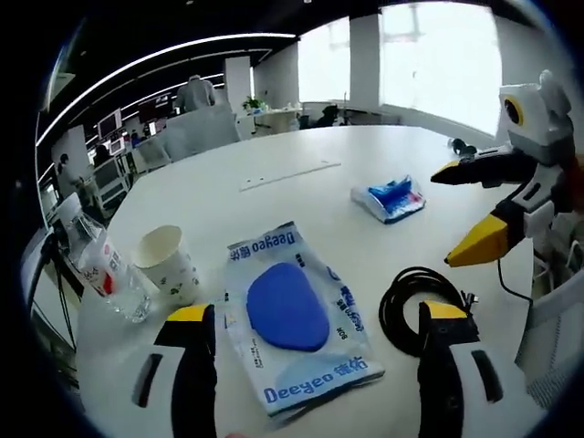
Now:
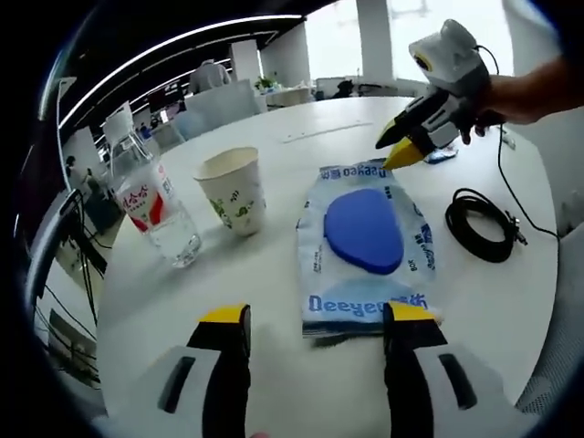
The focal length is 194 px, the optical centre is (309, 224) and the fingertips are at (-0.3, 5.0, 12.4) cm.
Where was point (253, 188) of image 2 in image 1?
[179, 273]
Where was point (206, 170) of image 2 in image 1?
[142, 254]
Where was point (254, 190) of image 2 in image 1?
[180, 274]
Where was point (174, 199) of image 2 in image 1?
[122, 271]
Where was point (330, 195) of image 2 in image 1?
[246, 280]
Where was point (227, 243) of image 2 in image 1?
[170, 309]
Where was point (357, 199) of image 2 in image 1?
[272, 278]
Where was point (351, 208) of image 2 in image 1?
[269, 290]
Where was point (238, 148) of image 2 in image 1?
[171, 225]
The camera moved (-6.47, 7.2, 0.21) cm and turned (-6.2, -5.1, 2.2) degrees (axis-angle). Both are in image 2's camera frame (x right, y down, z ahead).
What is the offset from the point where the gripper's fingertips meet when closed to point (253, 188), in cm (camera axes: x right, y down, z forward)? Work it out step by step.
Match in image 1: (179, 273)
Lens distortion: too large to triangulate
Depth by eye ≈ 17.7 cm
Right of the camera ≈ -5.4 cm
Down from the camera ≈ -3.4 cm
From the fingertips = (right, down, depth) − fingertips = (-5.4, -3.4, 17.7) − (-0.3, 5.0, 12.4) = (-5.1, -8.4, 5.3) cm
Would closing now pinch that exact spot? no
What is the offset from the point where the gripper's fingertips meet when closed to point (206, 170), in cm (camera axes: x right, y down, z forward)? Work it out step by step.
Match in image 1: (142, 254)
Lens distortion: too large to triangulate
Depth by eye ≈ 18.6 cm
Right of the camera ≈ -11.4 cm
Down from the camera ≈ -6.0 cm
From the fingertips = (right, down, depth) − fingertips = (-11.4, -6.0, 18.6) − (-0.3, 5.0, 12.4) = (-11.1, -11.0, 6.2) cm
Would closing now pinch that exact spot? no
